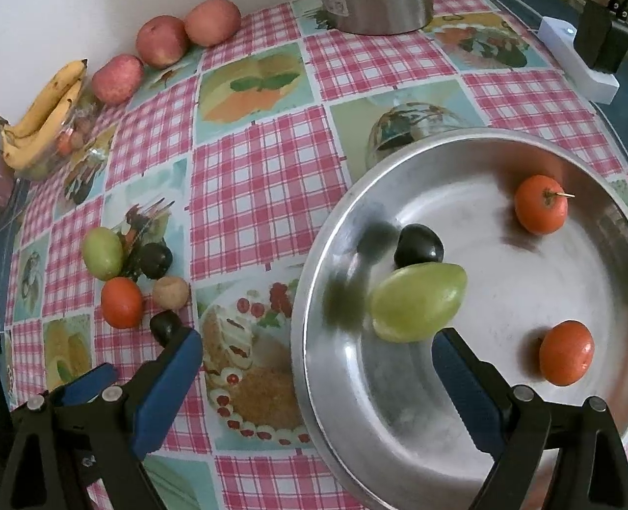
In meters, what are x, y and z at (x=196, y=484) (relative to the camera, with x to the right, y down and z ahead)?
(-0.083, 0.162, 0.153)

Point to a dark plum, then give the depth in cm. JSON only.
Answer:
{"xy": [418, 245], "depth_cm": 15.2}

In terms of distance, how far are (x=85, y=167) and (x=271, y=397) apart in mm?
354

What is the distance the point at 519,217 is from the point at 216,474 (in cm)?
25.2

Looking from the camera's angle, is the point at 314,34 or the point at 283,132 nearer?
the point at 283,132

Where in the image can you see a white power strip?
(574, 60)

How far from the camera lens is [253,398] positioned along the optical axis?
16.7 centimetres

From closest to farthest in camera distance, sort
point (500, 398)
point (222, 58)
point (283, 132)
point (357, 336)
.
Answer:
point (500, 398) < point (357, 336) < point (283, 132) < point (222, 58)

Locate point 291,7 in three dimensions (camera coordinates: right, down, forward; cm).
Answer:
(-3.1, -32.5, 29.6)

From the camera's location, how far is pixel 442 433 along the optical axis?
13.5cm

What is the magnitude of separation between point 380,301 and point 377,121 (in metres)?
0.137

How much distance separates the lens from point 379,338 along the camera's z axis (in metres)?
0.160

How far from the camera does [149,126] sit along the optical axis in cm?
27.1

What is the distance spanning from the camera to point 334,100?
0.220m

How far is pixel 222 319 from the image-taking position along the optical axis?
0.188 meters

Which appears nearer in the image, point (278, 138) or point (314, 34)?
point (278, 138)

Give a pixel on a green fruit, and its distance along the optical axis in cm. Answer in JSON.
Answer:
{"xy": [420, 301], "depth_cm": 13.1}

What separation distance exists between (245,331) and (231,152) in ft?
0.466

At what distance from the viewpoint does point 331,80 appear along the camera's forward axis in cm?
22.7

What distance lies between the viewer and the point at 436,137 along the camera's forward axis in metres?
0.154
